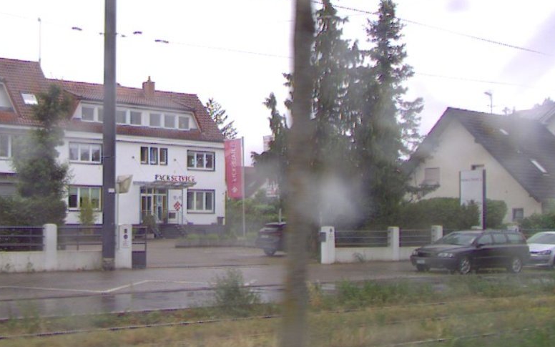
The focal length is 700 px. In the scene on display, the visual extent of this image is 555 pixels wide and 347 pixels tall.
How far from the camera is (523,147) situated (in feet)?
169

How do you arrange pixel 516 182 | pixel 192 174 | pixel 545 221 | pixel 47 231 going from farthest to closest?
pixel 192 174 > pixel 516 182 > pixel 545 221 > pixel 47 231

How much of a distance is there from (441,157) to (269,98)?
81.6 feet

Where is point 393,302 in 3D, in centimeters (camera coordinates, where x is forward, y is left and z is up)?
(1357, -205, -229)

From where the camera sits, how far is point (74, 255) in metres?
20.6

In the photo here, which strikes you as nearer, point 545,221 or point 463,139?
point 545,221

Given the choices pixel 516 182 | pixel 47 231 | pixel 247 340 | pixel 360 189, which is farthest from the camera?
pixel 516 182

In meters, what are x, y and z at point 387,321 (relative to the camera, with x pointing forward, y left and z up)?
(11.24, -1.63, -2.18)

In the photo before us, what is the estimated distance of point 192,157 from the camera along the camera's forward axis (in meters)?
54.8

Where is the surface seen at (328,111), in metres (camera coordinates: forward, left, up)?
(30.20, -1.96, 2.39)

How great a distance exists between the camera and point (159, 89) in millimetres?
57737

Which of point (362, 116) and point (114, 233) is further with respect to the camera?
point (362, 116)

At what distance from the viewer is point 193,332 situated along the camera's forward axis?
30.7 feet

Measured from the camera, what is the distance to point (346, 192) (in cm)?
3000

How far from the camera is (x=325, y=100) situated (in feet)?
97.3

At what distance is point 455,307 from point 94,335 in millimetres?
6947

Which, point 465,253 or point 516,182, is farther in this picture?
point 516,182

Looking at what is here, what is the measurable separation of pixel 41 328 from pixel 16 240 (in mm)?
11598

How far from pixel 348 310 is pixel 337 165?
51.6ft

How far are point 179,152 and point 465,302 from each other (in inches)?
1635

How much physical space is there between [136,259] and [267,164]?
913cm

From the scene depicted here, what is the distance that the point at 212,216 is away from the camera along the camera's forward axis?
55651 mm

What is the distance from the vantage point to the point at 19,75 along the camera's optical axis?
4811 cm
